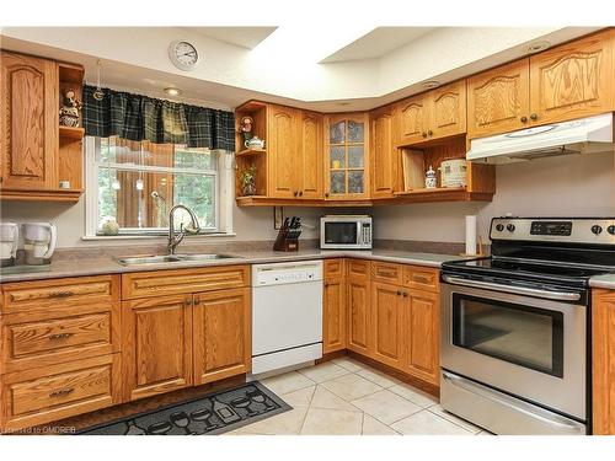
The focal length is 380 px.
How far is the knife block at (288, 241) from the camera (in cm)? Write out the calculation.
Edges: (274, 242), (299, 242)
Physical size ≈ 22.3 cm
Size in the image = 299 - 274 = 25 px
Distance from the camera = focal length · physical size / size in the image = 380 · 22.3 / 25 = 339.0 cm
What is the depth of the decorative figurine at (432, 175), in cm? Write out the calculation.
Edges: (430, 165), (431, 189)
Physical size ≈ 18.9 cm
Size in the image = √((431 - 430)² + (189 - 165)²) = 24 px
Distance from the camera = focal length · physical size / size in the image = 380 · 18.9 / 24 = 299.2 cm
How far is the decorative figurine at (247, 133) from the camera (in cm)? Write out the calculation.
Edges: (246, 115), (245, 147)
Physical size ≈ 27.9 cm
Size in the image = √((246 - 245)² + (147 - 115)²) = 32 px
Distance from the camera = focal length · physical size / size in the image = 380 · 27.9 / 32 = 331.3 cm
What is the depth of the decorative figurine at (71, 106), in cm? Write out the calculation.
Edges: (71, 89), (69, 127)
Physical size ≈ 24.8 cm
Size in the image = √((71 - 69)² + (127 - 89)²) = 38 px
Distance from the camera = focal length · physical size / size in the image = 380 · 24.8 / 38 = 248.0 cm
